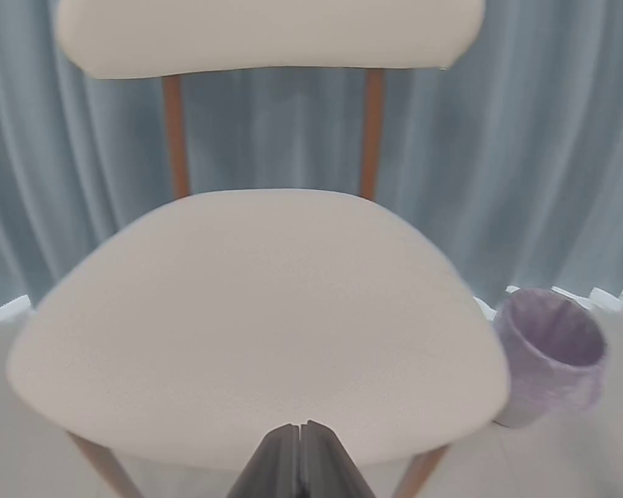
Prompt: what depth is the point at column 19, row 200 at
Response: 23.1 inches

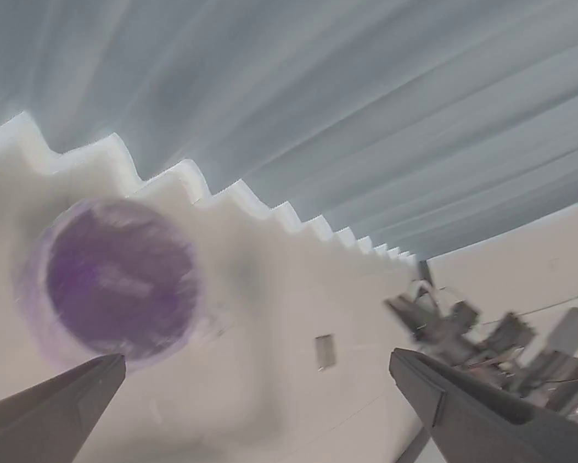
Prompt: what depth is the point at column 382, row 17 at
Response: 16.1 inches

